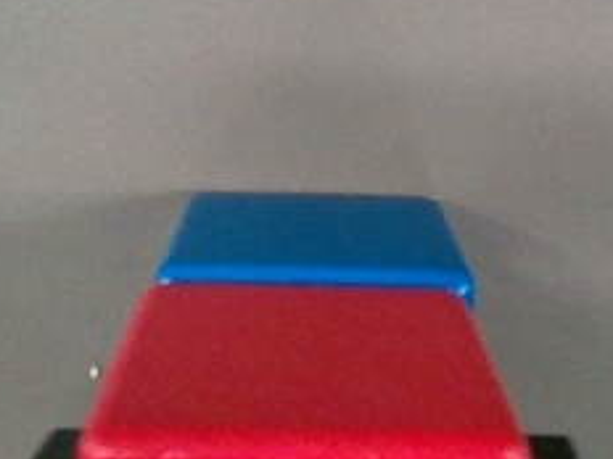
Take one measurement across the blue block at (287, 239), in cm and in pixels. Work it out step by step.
Actual size ≈ 4.9 cm
Edge pixels: (176, 231), (463, 253)
Size in pixels = sqrt((463 - 176)^2 + (253 - 231)^2) = 288 px
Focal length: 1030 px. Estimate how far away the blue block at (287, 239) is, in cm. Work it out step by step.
Depth = focal length * actual size / size in pixels = 1030 * 4.9 / 288 = 17.5 cm
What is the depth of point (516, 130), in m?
0.204
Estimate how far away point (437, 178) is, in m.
0.205
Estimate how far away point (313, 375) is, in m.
0.129
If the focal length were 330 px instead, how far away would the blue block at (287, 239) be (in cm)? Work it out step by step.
Depth = focal length * actual size / size in pixels = 330 * 4.9 / 288 = 5.6 cm
